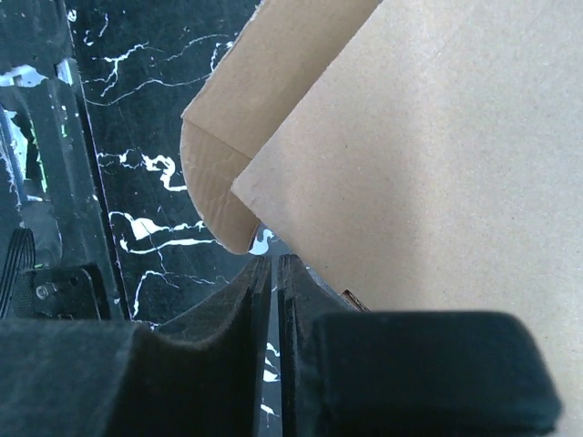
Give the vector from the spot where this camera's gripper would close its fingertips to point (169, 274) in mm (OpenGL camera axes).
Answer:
(-71, -17, -82)

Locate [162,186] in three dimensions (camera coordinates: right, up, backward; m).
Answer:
(-0.080, 0.022, -0.221)

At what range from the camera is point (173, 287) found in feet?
0.763

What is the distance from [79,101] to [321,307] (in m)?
0.224

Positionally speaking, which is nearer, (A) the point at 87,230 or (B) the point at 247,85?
(B) the point at 247,85

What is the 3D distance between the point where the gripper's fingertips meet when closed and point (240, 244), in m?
0.027

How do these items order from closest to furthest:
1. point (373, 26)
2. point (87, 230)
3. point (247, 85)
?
point (373, 26), point (247, 85), point (87, 230)

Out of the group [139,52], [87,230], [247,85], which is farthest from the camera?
[87,230]

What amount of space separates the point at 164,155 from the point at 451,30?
0.167m

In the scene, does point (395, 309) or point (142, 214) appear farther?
point (142, 214)

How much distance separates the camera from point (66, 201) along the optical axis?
0.809ft

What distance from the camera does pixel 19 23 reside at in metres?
0.229

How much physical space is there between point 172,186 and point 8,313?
176 millimetres

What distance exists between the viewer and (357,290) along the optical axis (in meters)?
0.136

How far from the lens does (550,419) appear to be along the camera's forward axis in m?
0.029

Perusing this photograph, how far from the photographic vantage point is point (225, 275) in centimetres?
22.1

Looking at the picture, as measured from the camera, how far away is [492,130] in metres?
0.114

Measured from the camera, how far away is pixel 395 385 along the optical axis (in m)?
0.030

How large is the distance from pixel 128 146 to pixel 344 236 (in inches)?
6.28

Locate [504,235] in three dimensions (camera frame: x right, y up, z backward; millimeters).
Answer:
(71, -5, -119)

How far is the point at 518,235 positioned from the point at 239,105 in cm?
11.2

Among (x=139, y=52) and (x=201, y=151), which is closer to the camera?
(x=201, y=151)

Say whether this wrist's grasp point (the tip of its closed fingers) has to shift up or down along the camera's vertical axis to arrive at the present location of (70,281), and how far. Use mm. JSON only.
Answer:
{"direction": "down", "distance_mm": 26}

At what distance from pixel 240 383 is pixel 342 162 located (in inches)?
3.10

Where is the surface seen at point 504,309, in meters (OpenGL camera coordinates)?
(0.074, -0.030, -0.124)

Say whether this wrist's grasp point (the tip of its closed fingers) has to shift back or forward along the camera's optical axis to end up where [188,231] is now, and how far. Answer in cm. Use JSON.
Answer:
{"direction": "forward", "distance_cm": 7.3}

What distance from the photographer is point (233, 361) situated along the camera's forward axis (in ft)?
0.257
